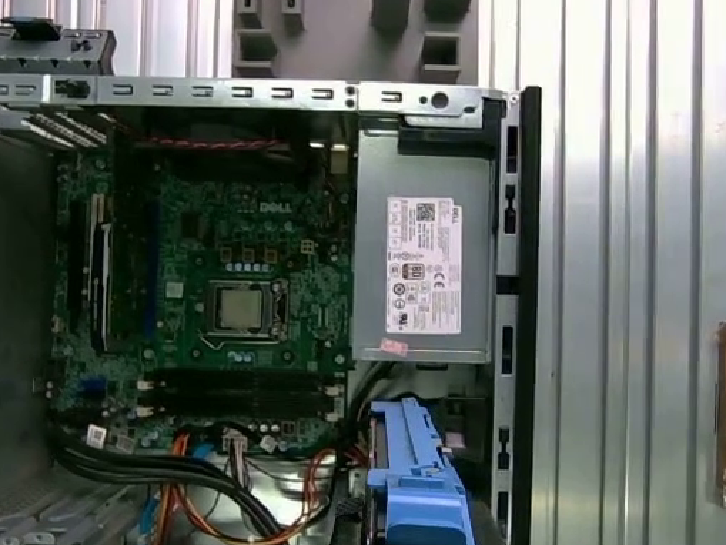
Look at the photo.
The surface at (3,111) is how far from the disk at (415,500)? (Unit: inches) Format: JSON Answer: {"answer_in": 14.4}
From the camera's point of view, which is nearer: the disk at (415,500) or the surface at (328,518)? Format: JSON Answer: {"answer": "disk at (415,500)"}
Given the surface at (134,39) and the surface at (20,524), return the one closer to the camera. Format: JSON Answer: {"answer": "surface at (20,524)"}
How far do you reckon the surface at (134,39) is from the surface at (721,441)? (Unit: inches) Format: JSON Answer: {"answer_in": 23.9}
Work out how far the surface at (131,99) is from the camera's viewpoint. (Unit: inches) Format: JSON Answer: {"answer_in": 12.5}
